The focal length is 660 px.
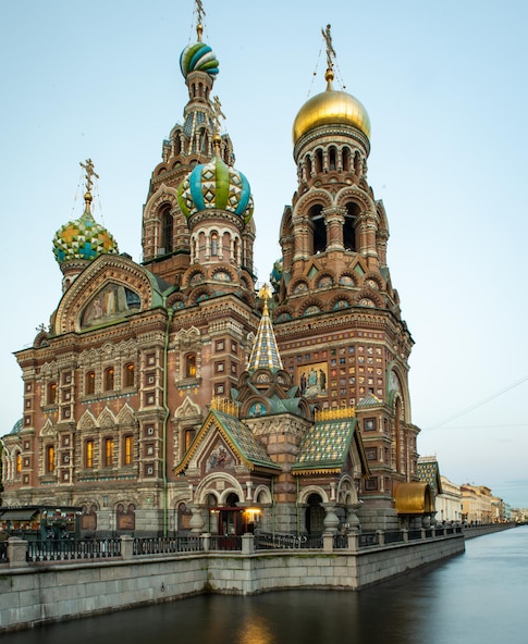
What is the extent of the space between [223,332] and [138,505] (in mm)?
8884

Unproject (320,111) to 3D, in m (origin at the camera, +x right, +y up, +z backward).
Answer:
(3.31, 12.32, -38.83)

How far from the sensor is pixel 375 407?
101 feet

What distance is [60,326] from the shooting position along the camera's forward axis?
3627 cm

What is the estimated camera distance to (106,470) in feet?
106

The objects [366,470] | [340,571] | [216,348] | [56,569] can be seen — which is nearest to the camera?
[56,569]

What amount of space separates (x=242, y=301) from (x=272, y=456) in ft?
32.5

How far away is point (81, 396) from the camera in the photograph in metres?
34.6

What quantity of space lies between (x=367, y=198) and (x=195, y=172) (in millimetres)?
9821

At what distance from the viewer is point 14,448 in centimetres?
4038

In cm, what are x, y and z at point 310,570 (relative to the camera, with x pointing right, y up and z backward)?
(140, -746, -1982)

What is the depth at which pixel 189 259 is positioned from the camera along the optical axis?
37.7 m

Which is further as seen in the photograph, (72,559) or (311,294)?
(311,294)

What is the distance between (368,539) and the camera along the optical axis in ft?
73.7

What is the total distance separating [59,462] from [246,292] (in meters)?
13.1

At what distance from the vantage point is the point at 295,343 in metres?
34.5

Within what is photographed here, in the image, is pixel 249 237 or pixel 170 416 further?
pixel 249 237

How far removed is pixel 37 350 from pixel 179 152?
15511mm

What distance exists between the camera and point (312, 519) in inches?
1023

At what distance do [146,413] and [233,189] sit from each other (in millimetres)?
12450

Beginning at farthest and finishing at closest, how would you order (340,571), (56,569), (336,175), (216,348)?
(336,175) > (216,348) > (340,571) > (56,569)

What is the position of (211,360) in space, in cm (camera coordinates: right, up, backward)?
(-242, -179, -3065)

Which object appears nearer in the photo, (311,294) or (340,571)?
(340,571)
